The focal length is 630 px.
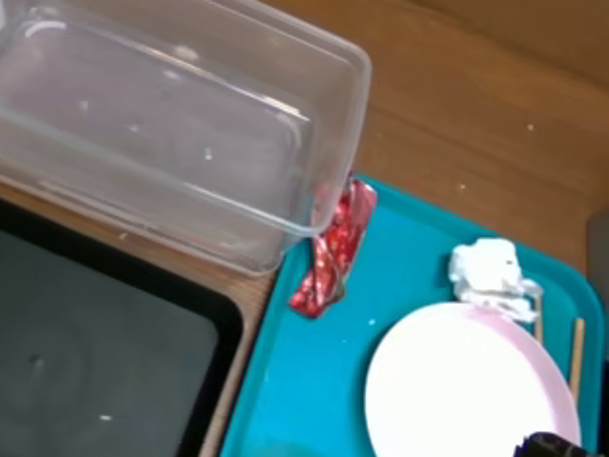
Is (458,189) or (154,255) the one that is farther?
(458,189)

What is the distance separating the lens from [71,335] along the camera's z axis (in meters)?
0.46

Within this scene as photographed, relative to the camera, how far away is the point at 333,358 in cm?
52.9

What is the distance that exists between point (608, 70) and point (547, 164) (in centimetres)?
14.9

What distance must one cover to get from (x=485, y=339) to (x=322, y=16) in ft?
1.19

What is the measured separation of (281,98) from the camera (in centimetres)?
60.1

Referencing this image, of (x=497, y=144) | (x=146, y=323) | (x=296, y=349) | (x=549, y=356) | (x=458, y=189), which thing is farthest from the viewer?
(x=497, y=144)

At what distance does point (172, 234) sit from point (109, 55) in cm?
18.5

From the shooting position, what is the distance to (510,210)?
66.2 cm

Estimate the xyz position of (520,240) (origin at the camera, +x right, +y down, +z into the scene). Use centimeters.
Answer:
(20.7, 1.2, 65.2)

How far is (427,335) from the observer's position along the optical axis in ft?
1.82

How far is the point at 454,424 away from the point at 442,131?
0.960 ft

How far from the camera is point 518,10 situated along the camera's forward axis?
2.353ft

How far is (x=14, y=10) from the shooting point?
521mm

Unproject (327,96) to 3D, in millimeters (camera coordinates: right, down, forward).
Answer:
(19, -119, 581)

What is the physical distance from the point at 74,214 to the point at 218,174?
0.13 meters

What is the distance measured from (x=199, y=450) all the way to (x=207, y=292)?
0.12 metres

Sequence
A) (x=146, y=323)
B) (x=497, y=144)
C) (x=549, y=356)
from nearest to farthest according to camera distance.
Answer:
(x=146, y=323)
(x=549, y=356)
(x=497, y=144)

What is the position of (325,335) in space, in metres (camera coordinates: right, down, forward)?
(0.016, 0.089, 0.534)

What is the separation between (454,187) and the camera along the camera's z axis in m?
0.65

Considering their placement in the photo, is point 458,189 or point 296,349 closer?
point 296,349

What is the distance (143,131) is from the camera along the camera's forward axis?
1.791 feet
